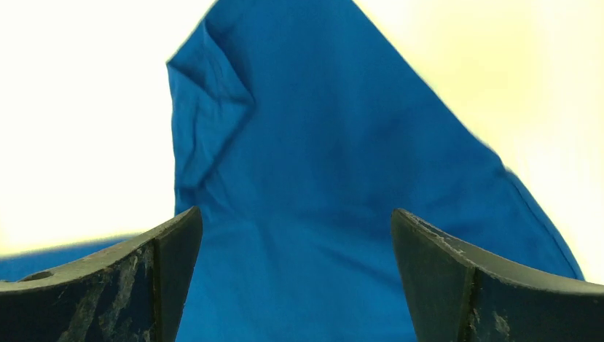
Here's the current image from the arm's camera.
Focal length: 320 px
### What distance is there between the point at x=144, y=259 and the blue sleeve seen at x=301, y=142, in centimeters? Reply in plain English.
A straight line from the point at x=144, y=259 to the blue sleeve seen at x=301, y=142 would be 12.8 centimeters long.

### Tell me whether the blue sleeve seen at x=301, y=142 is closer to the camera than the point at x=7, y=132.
yes

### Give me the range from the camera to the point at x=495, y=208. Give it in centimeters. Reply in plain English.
From the lens, the point at x=495, y=208 is about 17.7 centimeters away.

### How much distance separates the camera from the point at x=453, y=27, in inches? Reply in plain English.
The camera is separated from the point at x=453, y=27 by 6.9 inches.

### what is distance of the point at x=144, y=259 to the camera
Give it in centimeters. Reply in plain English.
The distance between the lens and the point at x=144, y=259 is 9.4 centimeters.

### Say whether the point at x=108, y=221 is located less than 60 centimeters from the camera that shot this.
yes

